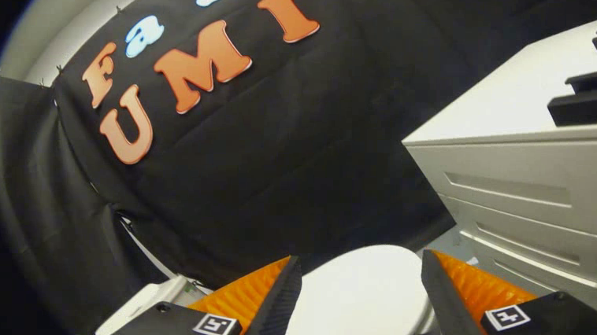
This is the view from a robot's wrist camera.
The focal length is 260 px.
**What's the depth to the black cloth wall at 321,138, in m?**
Approx. 1.038 m

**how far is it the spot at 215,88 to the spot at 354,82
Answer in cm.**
Approx. 57.4 cm

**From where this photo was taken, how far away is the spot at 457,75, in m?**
Approx. 0.894 m

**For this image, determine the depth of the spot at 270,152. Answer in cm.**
Approx. 106.7 cm

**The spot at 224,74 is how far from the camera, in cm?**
Approx. 97.0 cm

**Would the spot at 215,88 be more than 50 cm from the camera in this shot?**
Yes

